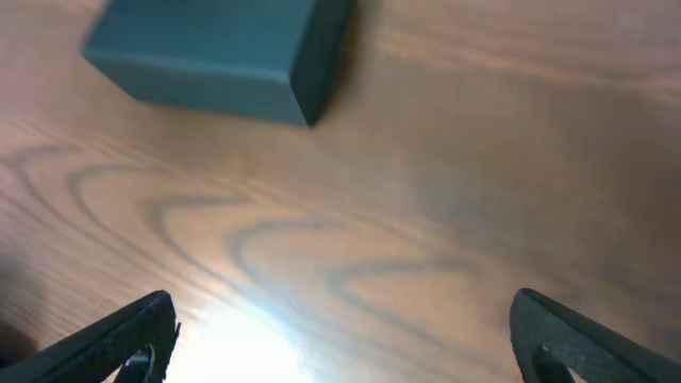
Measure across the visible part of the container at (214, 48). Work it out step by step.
Physical size ≈ 23.1 cm
Edge pixels: (89, 62), (338, 62)
Size in pixels = 338 − 89 = 249 px
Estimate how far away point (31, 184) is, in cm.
38.1
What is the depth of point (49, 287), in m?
0.334
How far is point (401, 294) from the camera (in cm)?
27.3
